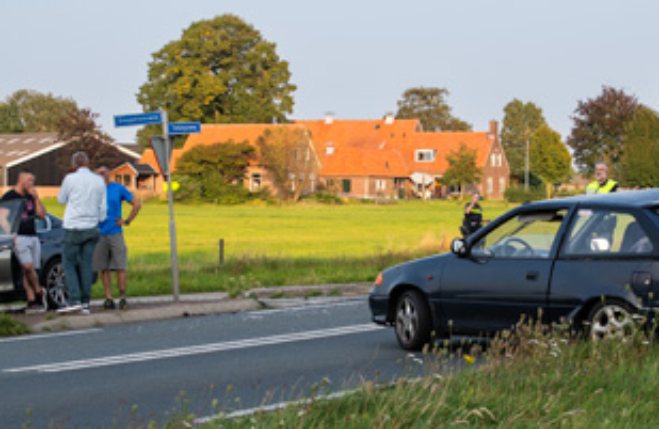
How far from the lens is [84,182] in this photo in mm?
16148

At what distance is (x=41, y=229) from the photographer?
59.4 ft

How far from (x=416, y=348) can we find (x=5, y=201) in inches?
283

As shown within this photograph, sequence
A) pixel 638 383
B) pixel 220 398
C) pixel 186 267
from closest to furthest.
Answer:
pixel 638 383 < pixel 220 398 < pixel 186 267

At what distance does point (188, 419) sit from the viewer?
6.81 m

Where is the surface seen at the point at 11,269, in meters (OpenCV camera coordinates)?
(-4.29, 0.75, 17.17)

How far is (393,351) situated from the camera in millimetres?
12996

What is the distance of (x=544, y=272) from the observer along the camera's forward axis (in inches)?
462

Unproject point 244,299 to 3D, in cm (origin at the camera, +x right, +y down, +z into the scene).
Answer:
(-128, 128, 1899)

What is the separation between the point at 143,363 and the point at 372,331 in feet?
11.9

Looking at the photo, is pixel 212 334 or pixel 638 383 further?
pixel 212 334

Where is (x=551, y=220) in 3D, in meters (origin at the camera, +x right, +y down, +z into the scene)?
(2.13, 0.06, 12.17)

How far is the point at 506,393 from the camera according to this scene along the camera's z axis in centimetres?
769

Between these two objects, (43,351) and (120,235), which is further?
(120,235)

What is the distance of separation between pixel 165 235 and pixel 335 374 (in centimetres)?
4095

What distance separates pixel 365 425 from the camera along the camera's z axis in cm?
680

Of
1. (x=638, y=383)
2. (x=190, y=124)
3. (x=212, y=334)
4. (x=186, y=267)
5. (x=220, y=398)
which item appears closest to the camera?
(x=638, y=383)

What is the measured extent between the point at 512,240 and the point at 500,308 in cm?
72

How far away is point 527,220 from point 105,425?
5.41 metres

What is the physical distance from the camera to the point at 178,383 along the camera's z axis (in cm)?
1068

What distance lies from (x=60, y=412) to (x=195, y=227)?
51.3 metres

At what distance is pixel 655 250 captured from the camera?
11.1 meters

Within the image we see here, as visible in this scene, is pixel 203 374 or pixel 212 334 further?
pixel 212 334
